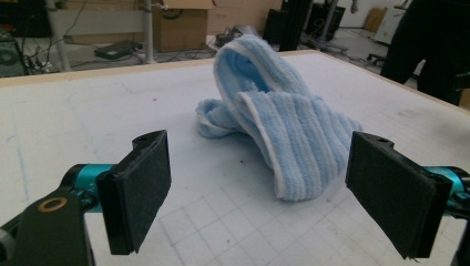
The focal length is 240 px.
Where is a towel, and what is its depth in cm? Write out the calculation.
Pixel: (268, 108)
Edge pixels: (214, 72), (334, 176)
Span in pixels = √((334 - 214)² + (176 - 72)²) = 159 px
True span ≈ 15.4 cm
Distance from the camera = focal length · true span / span in pixels = 240 · 15.4 / 159 = 23.2 cm
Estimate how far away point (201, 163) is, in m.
0.24
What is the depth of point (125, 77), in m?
0.36
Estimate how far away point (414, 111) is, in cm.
43.7
